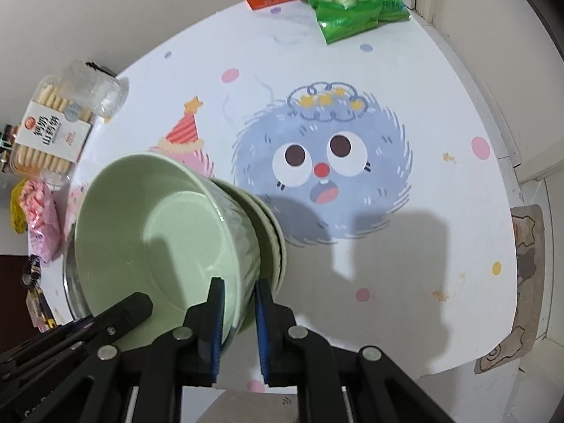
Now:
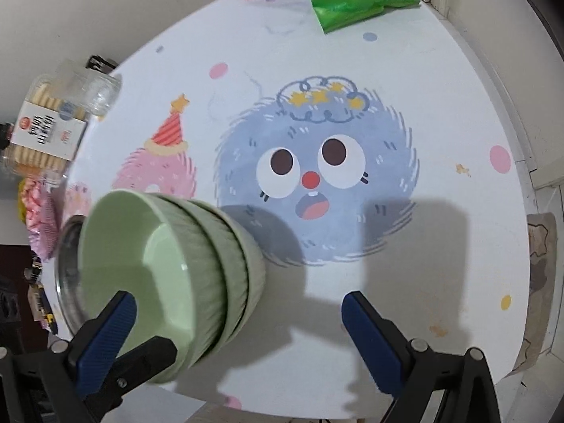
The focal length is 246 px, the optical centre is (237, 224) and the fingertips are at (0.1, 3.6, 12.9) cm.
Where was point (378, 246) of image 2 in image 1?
[383, 224]
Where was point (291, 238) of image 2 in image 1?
[307, 220]
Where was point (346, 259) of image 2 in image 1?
[356, 236]
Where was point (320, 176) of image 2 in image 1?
[330, 167]
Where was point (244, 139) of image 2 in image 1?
[259, 137]
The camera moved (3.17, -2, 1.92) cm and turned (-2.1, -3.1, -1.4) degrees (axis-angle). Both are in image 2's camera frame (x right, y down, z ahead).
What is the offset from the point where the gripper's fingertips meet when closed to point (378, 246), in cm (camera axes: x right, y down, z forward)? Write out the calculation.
In image 1: (383, 224)
Lens distortion: too large to triangulate
Depth ~ 15.9 cm
Right of the camera ~ 10.4 cm
Down from the camera ~ 1.7 cm
Offset = (right, down, depth) - fingertips = (10.4, 1.7, 15.9) - (0.1, 3.6, 12.9) = (10.3, -1.9, 3.0) cm
Would closing now pinch that exact spot? no
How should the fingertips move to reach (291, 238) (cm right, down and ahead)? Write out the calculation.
In image 1: (307, 220)
Lens distortion: small
Without the rotation = (307, 220) rotated by (2.1, 3.1, 1.4) degrees = (322, 213)
Disparity in x = 322 - 291 = 31 px
Pixels from centre = 322 - 237 = 85 px
Depth = (focal length * move right - pixels from centre * move ahead) / disparity = (246 * 3.17 - 85 * 1.92) / 31 = (779.82 - 163.2) / 31 = 616.62 / 31 = 19.9 cm
Right of the camera = (x - centre x) * depth / focal length = (291 - 237) * 19.9 / 246 = 4.4 cm
Down from the camera = (y - centre y) * depth / focal length = (238 - 224) * 19.9 / 246 = 1.1 cm
Offset = (right, down, depth) - fingertips = (4.4, 1.1, 19.9) - (0.1, 3.6, 12.9) = (4.3, -2.5, 7.0) cm
Would closing now pinch that exact spot? no
